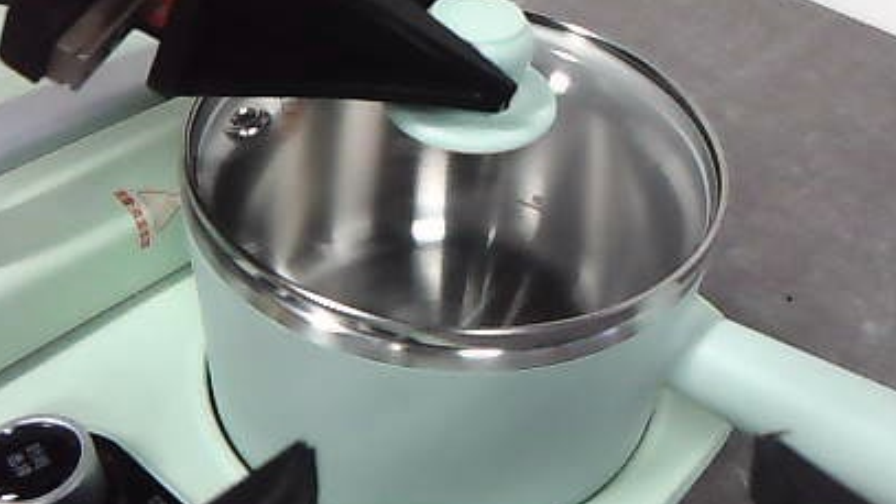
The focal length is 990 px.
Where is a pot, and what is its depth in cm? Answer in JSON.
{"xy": [443, 337], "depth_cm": 23.7}
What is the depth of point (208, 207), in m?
0.264
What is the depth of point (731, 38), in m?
0.673
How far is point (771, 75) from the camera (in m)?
0.641
